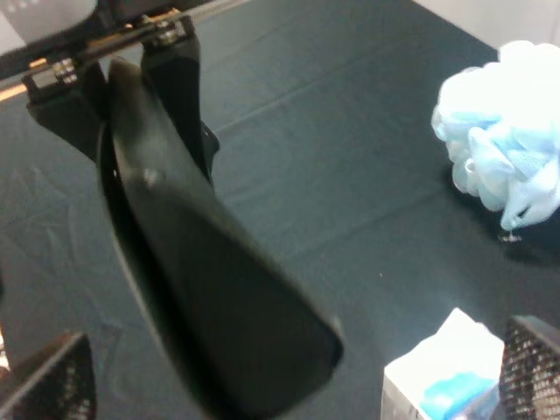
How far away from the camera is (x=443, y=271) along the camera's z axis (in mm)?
454

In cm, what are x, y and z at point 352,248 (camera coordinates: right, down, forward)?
(6.2, 3.3, 47.2)

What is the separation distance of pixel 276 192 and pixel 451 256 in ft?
0.57

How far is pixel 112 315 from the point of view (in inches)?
18.06

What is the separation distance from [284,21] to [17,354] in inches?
19.97

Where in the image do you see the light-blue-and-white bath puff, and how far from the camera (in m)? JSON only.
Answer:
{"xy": [503, 157], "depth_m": 0.418}

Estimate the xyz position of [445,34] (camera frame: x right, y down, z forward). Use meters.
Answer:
(0.198, -0.214, 0.651)

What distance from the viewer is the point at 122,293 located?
47.2 cm

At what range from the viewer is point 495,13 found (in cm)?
61.6

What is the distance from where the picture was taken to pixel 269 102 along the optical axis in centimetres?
60.9

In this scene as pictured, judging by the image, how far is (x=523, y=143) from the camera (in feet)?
1.34

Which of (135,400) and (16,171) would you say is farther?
(16,171)

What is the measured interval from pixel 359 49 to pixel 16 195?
424 mm

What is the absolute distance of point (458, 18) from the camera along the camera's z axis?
2.170 feet

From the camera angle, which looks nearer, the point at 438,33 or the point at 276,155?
the point at 276,155

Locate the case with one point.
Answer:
[202,263]

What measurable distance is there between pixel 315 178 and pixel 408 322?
17.3 cm

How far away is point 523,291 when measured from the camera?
43.7 cm

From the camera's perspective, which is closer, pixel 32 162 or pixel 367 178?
pixel 367 178
